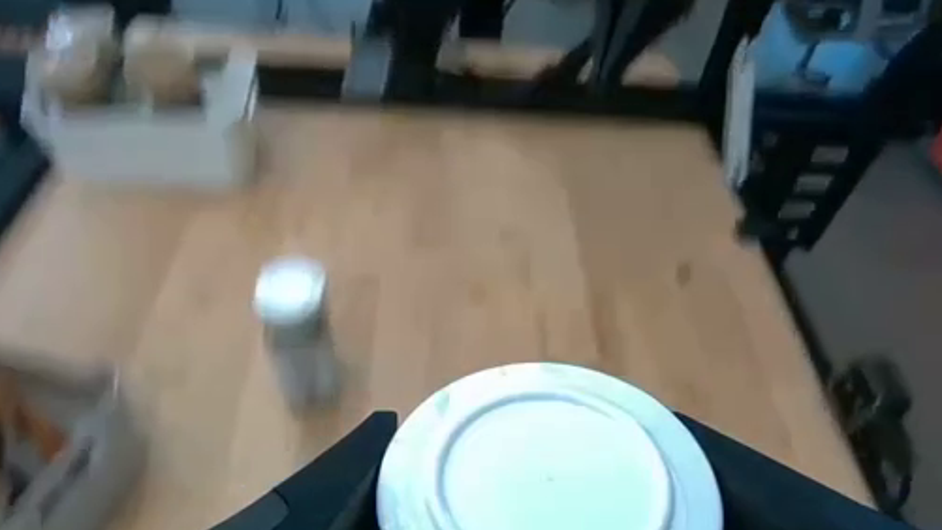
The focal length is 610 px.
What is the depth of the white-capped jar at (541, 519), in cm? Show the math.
True size ≈ 4.3 cm
Edge pixels: (378, 519), (722, 519)
Size in pixels = 722 - 378 = 344 px
Distance = focal length · true size / size in pixels = 610 · 4.3 / 344 = 7.6 cm
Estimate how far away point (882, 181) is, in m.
2.110
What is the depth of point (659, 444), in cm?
8.2
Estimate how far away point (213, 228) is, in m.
0.580
